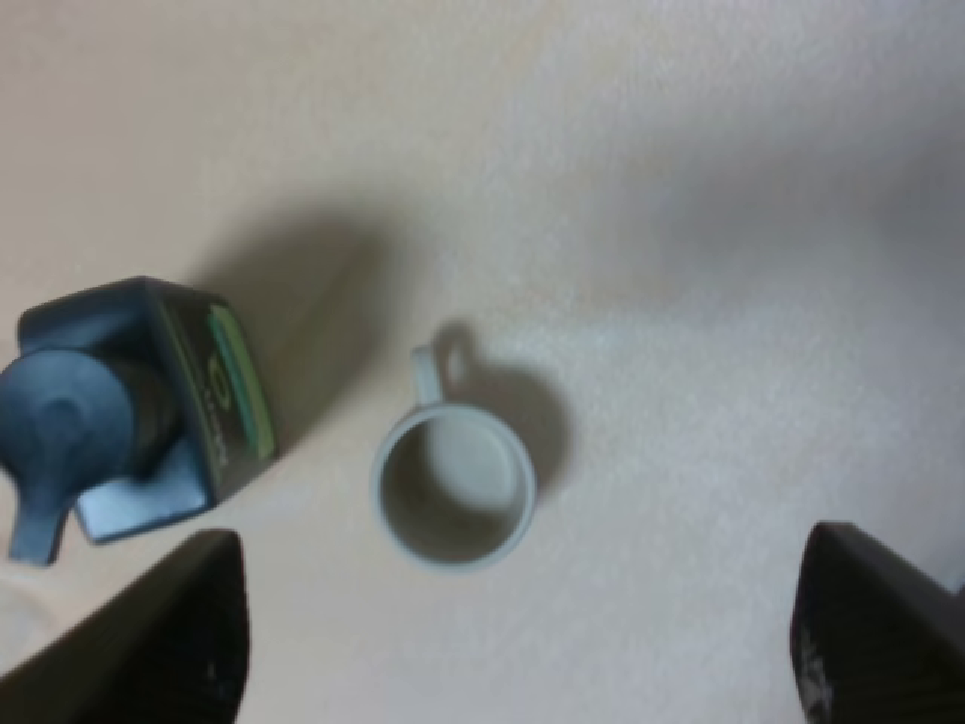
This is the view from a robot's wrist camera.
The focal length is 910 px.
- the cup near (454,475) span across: 5.6 centimeters.
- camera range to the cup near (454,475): 33.3 centimeters.
